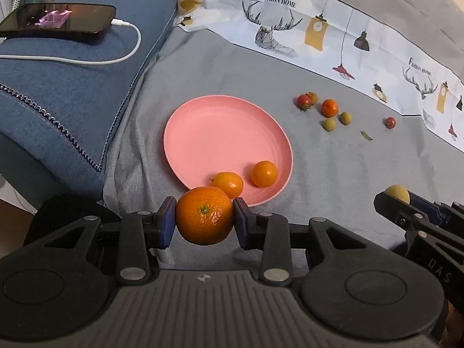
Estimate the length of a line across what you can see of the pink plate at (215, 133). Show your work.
Physical span ≈ 20.2 cm
Edges: (165, 129), (292, 165)
Span in pixels = √((292 - 165)² + (165 - 129)²) = 132 px
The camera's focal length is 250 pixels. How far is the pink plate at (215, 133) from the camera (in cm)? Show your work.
Distance = focal length × physical span / span in pixels = 250 × 20.2 / 132 = 38.3 cm
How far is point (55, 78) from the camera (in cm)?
21.2
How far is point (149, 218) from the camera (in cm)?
10.2
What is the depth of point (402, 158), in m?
0.460
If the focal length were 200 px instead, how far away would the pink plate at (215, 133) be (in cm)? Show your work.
Distance = focal length × physical span / span in pixels = 200 × 20.2 / 132 = 30.6 cm
